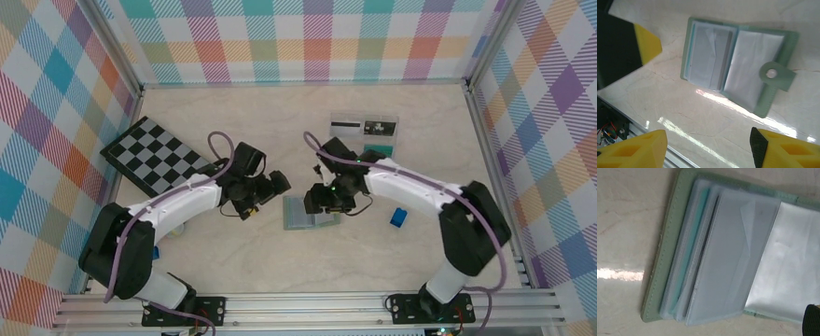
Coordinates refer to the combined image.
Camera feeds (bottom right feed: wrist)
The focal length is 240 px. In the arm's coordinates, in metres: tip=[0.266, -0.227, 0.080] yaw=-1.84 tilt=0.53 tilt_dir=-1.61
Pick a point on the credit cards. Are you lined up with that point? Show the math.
Credit cards: pixel (702, 240)
Spot straight below the gripper: (631, 254)
Offset right in the image ≈ 0.039 m
Offset up in the image ≈ 0.007 m
Image right, in the arm's axes = (cos(yaw), sin(yaw)) = (cos(-1.84), sin(-1.84)) = (-0.266, -0.964)
Image up, in the arm's axes = (-sin(yaw), cos(yaw)) = (0.964, -0.266)
Move = offset right · image right + offset up · image up = 0.039 · (-0.266, -0.964) + 0.007 · (0.964, -0.266) = (-0.004, -0.039) m
New position = tip + move = (0.266, -0.227) + (-0.004, -0.039) = (0.262, -0.266) m
Length of the move = √((-0.004)² + (-0.039)²) = 0.039 m
Lined up (within 0.02 m)? 0.039 ≥ 0.02, so no
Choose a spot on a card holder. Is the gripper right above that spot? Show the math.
Card holder: pixel (748, 256)
Spot straight below the gripper: (631, 254)
Offset right in the image ≈ 0.079 m
Offset up in the image ≈ -0.015 m
Image right, in the arm's axes = (cos(yaw), sin(yaw)) = (cos(-1.84), sin(-1.84)) = (-0.266, -0.964)
Image up, in the arm's axes = (-sin(yaw), cos(yaw)) = (0.964, -0.266)
Move = offset right · image right + offset up · image up = 0.079 · (-0.266, -0.964) + (-0.015) · (0.964, -0.266) = (-0.035, -0.072) m
New position = tip + move = (0.266, -0.227) + (-0.035, -0.072) = (0.231, -0.299) m
Length of the move = √((-0.035)² + (-0.072)²) = 0.080 m
Lined up (within 0.02 m)? 0.080 ≥ 0.02, so no
